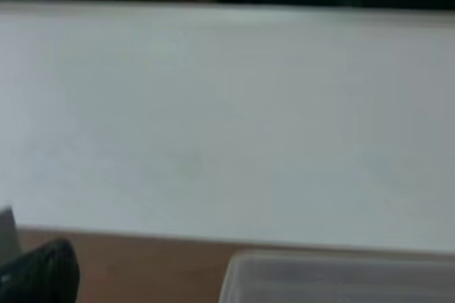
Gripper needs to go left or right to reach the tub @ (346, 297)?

Right.

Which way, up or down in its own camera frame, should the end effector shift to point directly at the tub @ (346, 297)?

Down.

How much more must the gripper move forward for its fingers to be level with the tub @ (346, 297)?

About 23.1 cm.

